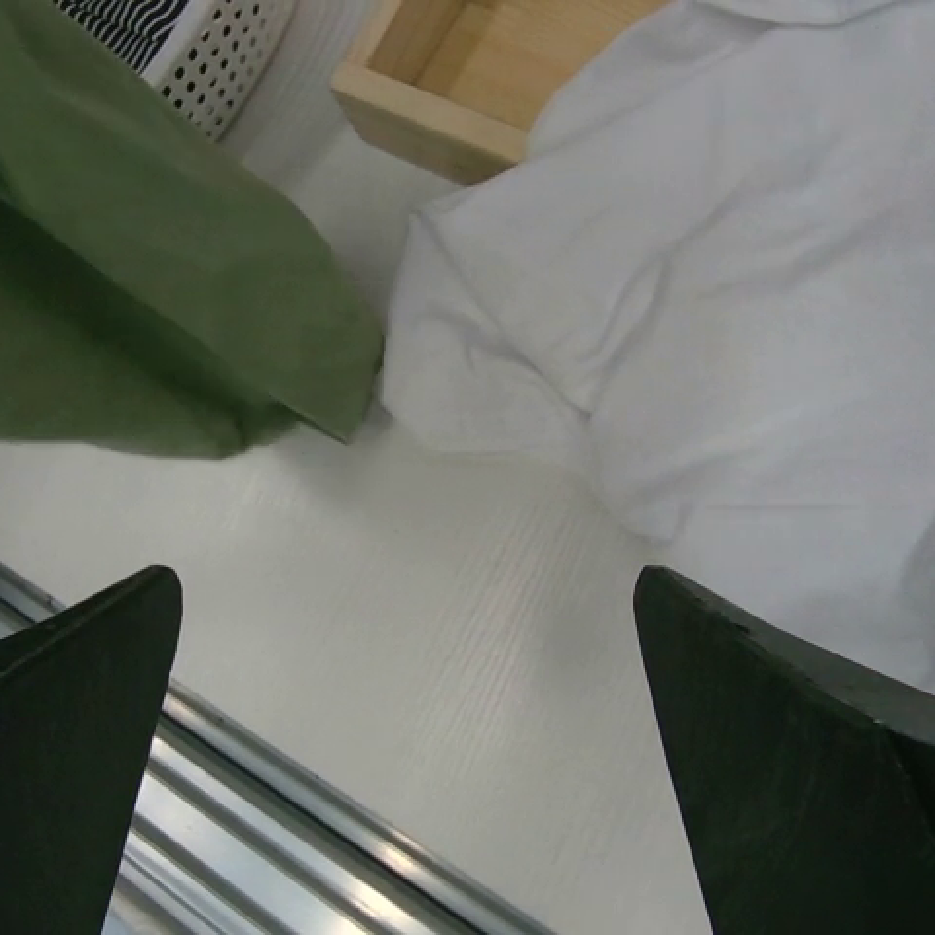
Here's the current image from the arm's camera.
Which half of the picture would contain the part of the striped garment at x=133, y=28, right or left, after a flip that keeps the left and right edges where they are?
left
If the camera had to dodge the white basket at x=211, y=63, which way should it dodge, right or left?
right
